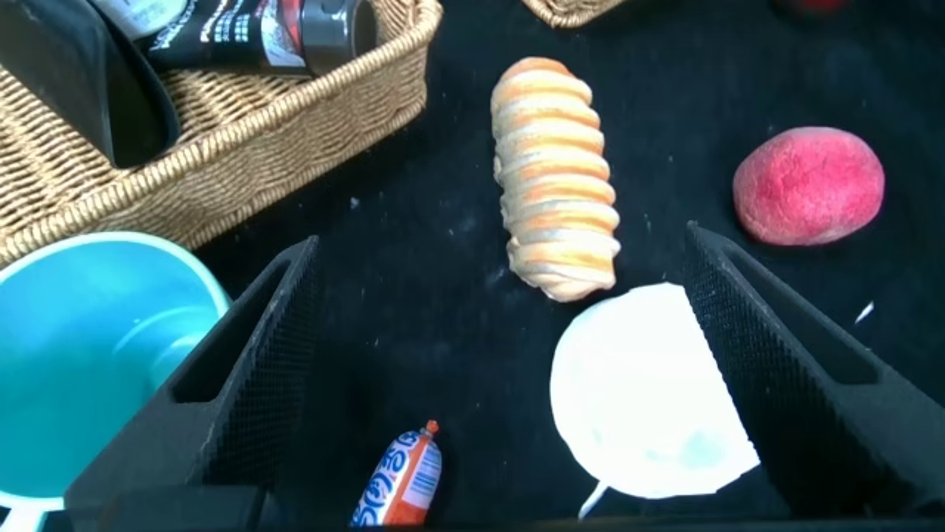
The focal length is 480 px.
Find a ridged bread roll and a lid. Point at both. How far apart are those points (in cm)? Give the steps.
Ridged bread roll: at (552, 170), depth ≈ 24.7 cm
Lid: at (340, 21), depth ≈ 24.4 cm
Difference across the image ≈ 13.4 cm
Depth difference = 24.7 − 24.4 = 0.3 cm
Total distance = √(difference across the image² + depth difference²) = √(13.4² + 0.3²) = 13.4 cm
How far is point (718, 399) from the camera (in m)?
0.25
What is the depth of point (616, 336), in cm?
25.5
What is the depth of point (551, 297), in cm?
26.6
